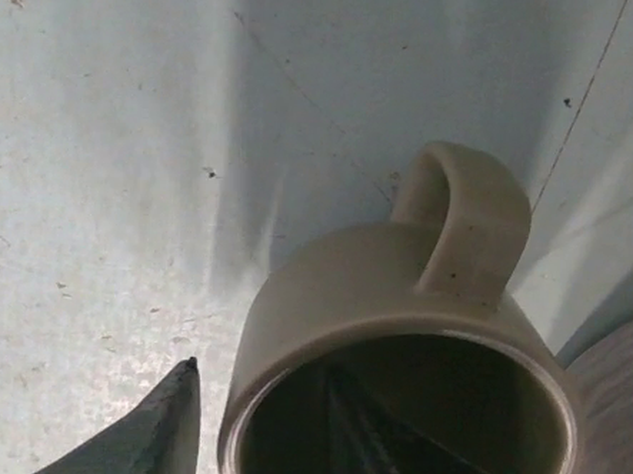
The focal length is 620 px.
* **lateral gap to the beige cup (cm):** 2.1 to the right
